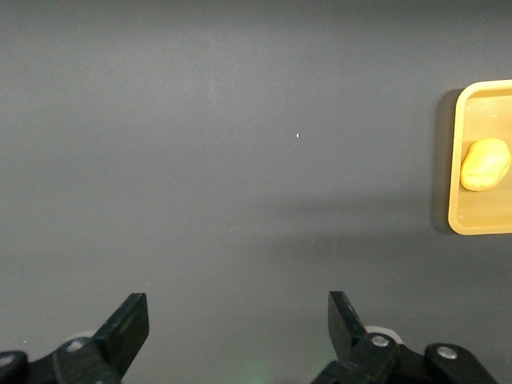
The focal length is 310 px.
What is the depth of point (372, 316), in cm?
63.3
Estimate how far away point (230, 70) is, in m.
0.538
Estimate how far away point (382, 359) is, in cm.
9.6
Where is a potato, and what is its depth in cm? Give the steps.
Pixel: (485, 165)
Edges: (473, 190), (499, 139)
Apparent size = √((499 - 473)² + (190 - 139)²) = 57 px
Actual size ≈ 9.2 cm
Distance = focal length × actual size / apparent size = 310 × 9.2 / 57 = 50.0 cm
